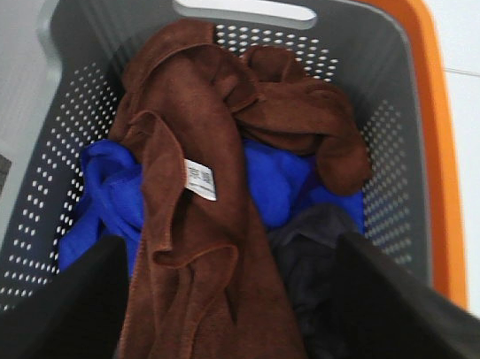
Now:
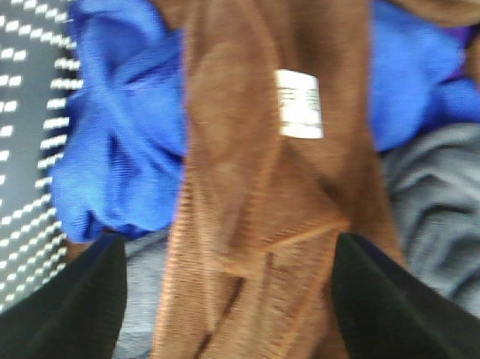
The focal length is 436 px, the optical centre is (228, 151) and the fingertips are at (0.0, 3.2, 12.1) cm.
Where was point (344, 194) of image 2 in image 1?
[237, 237]
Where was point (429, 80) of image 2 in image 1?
[291, 181]
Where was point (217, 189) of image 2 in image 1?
[156, 228]
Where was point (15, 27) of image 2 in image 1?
[50, 162]
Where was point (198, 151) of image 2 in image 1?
[147, 210]
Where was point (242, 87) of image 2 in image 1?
[169, 173]
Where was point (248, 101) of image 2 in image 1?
[172, 178]
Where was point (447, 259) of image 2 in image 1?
[313, 283]
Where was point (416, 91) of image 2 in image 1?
[280, 184]
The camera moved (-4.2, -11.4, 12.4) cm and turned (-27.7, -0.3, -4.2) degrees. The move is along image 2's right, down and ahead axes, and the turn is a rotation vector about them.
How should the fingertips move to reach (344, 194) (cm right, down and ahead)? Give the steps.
Same point in image 1: (237, 237)
Lens distortion: small
With the camera's turn undone = (237, 237) rotated by (27.7, 0.3, 4.2) degrees = (241, 22)
Parallax in y = 22 - 194 = -172 px
Pixels from centre = 22 - 151 = -129 px
Depth = (focal length * move down - pixels from centre * move ahead) / parallax = (436 * (-11.4) - (-129) * 12.4) / (-172) = (-4970.4 - (-1599.6)) / (-172) = -3370.8 / (-172) = 19.6 cm
Right of the camera = (x - centre x) * depth / focal length = (344 - 228) * 19.6 / 436 = 5.2 cm
Down from the camera = (y - centre y) * depth / focal length = (194 - 151) * 19.6 / 436 = 1.9 cm
Offset = (right, down, depth) - fingertips = (5.2, 1.9, 19.6) - (0.0, 3.2, 12.1) = (5.2, -1.3, 7.5) cm
Between the fingers? no
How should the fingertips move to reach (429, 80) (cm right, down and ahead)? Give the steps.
Same point in image 1: (291, 181)
Lens distortion: small
With the camera's turn undone = (291, 181) rotated by (27.7, 0.3, 4.2) degrees = (305, -35)
Parallax in x = 305 - 429 = -124 px
Pixels from centre = 305 - 228 = 77 px
Depth = (focal length * move right - pixels from centre * move ahead) / parallax = (436 * (-4.2) - 77 * 12.4) / (-124) = (-1831.2 - 954.8) / (-124) = -2786 / (-124) = 22.5 cm
Right of the camera = (x - centre x) * depth / focal length = (429 - 228) * 22.5 / 436 = 10.4 cm
Down from the camera = (y - centre y) * depth / focal length = (80 - 151) * 22.5 / 436 = -3.7 cm
Offset = (right, down, depth) - fingertips = (10.4, -3.7, 22.5) - (0.0, 3.2, 12.1) = (10.4, -6.9, 10.4) cm
Between the fingers? no
